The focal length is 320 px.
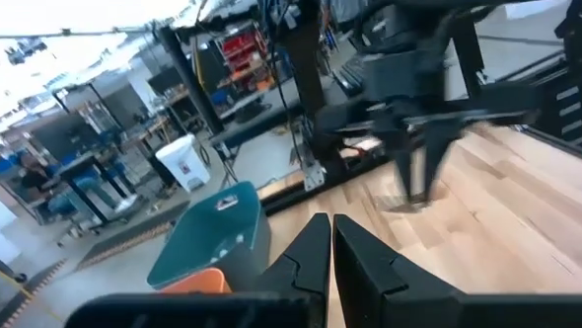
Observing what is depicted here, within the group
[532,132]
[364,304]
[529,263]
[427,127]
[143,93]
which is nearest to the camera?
[364,304]

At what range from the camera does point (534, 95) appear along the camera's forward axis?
0.23m

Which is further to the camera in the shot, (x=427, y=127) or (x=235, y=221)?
(x=235, y=221)

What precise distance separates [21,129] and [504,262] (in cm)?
580.7

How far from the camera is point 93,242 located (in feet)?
13.43

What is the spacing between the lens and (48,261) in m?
4.24

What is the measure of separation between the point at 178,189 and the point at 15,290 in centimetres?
214.1

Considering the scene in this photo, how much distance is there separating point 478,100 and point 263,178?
3102 mm

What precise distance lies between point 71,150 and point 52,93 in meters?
1.23

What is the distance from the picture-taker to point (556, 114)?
69.2 cm

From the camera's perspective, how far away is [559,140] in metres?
0.53

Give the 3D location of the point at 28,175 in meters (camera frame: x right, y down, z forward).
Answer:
(-3.481, 0.152, 4.303)

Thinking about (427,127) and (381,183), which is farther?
(381,183)

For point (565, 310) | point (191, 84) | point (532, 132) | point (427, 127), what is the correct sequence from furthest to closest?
1. point (191, 84)
2. point (532, 132)
3. point (427, 127)
4. point (565, 310)

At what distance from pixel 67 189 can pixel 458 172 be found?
4714 millimetres

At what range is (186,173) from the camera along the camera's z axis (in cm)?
396.6

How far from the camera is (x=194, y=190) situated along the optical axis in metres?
4.02

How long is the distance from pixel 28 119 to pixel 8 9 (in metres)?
1.68

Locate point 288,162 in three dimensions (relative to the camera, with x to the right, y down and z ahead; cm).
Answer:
(-2.4, -1.4, 339.0)

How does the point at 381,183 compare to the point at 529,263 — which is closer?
the point at 529,263

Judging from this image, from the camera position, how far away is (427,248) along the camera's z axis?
0.47 m

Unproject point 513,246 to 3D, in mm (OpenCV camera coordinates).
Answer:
(292, 108, 403)

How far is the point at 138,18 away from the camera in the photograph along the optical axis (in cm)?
440.4
